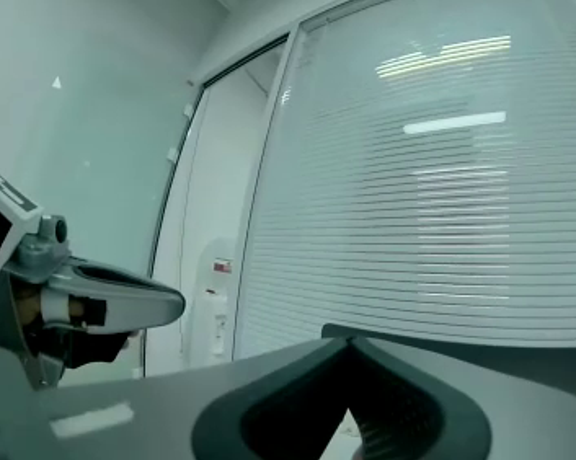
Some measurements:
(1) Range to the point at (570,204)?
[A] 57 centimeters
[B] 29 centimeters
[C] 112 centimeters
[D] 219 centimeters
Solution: B
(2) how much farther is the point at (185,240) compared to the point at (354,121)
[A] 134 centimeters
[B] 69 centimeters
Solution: A
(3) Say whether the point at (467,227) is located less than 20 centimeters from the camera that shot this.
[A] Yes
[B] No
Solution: B
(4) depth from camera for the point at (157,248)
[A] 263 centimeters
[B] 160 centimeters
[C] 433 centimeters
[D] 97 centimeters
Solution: B
